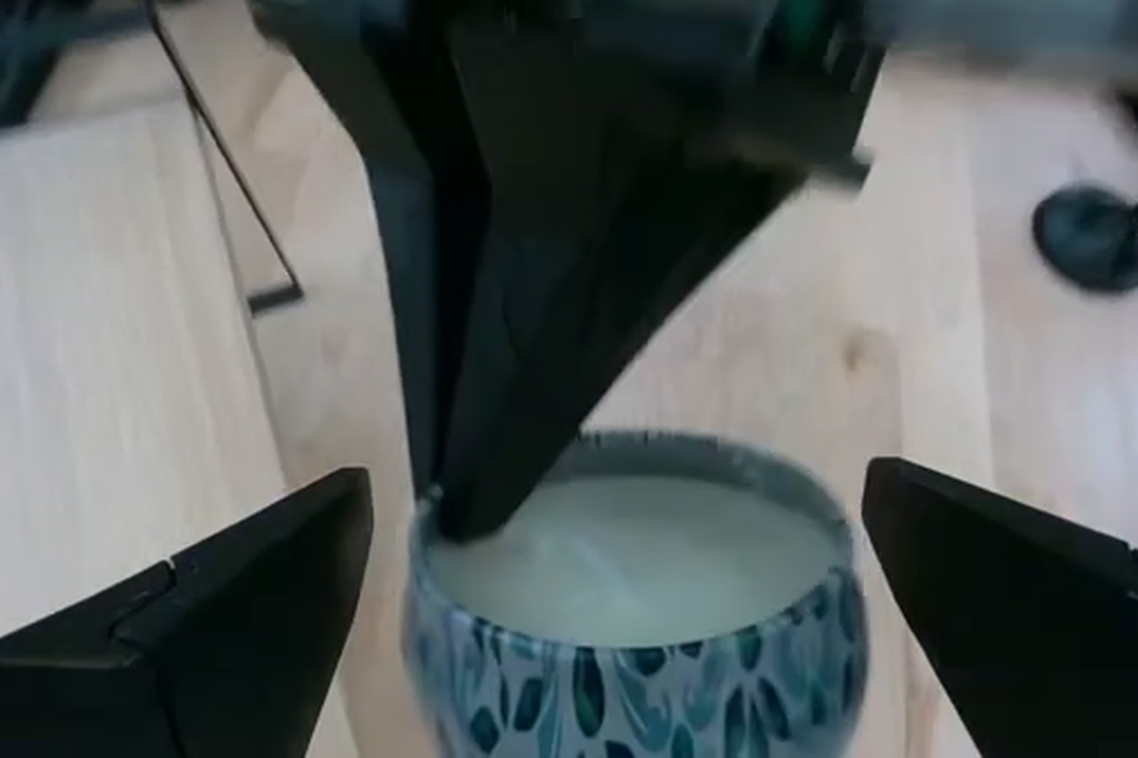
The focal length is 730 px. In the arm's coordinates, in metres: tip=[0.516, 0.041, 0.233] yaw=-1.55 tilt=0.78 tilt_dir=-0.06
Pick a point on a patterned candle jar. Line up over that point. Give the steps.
Patterned candle jar: pixel (633, 601)
Spot straight below the gripper: (605, 498)
Error right in the image ≈ 0.001 m
Error up in the image ≈ -0.018 m
Image right, in the arm's axes = (cos(yaw), sin(yaw)) = (cos(-1.55), sin(-1.55)) = (0.021, -1.000)
Image up, in the arm's axes = (-sin(yaw), cos(yaw)) = (1.000, 0.021)
Move = error right × image right + error up × image up = 0.001 × (0.021, -1.000) + (-0.018) × (1.000, 0.021) = (-0.018, -0.001) m
Target = tip + move = (0.516, 0.041) + (-0.018, -0.001) = (0.498, 0.040) m
Length of the move = √((-0.018)² + (-0.001)²) = 0.018 m
Lined up before the move (within 0.02 m)? 0.018 < 0.02, so yes
